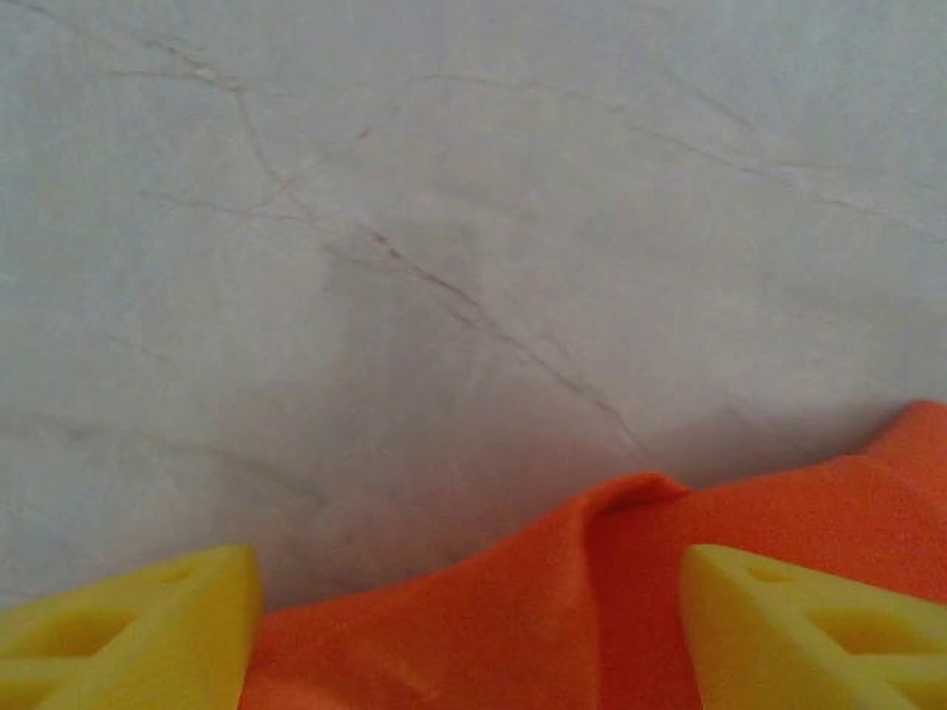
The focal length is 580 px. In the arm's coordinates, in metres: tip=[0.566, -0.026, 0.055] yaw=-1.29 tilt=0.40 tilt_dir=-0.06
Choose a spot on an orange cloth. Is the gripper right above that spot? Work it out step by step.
Orange cloth: pixel (560, 617)
Spot straight below the gripper: (469, 574)
Gap right in the picture ≈ 0.014 m
Gap up in the picture ≈ -0.005 m
Picture right, in the arm's axes = (cos(yaw), sin(yaw)) = (cos(-1.29), sin(-1.29)) = (0.277, -0.961)
Picture up, in the arm's axes = (-sin(yaw), cos(yaw)) = (0.961, 0.277)
Move = gap right · picture right + gap up · picture up = 0.014 · (0.277, -0.961) + (-0.005) · (0.961, 0.277) = (-0.001, -0.015) m
Target = tip + move = (0.566, -0.026) + (-0.001, -0.015) = (0.565, -0.041) m
Distance to move = √((-0.001)² + (-0.015)²) = 0.015 m
Lined up (within 0.02 m)? 0.015 < 0.02, so yes
